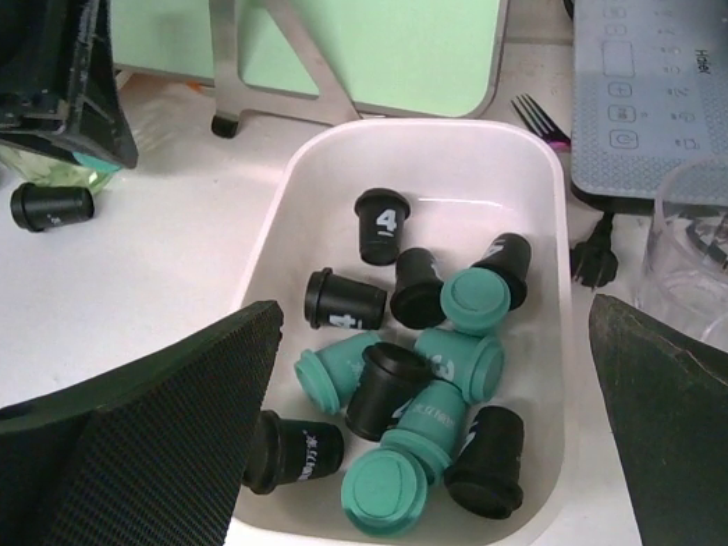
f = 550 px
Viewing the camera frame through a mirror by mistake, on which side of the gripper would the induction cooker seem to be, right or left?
left

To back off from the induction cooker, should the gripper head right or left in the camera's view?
left

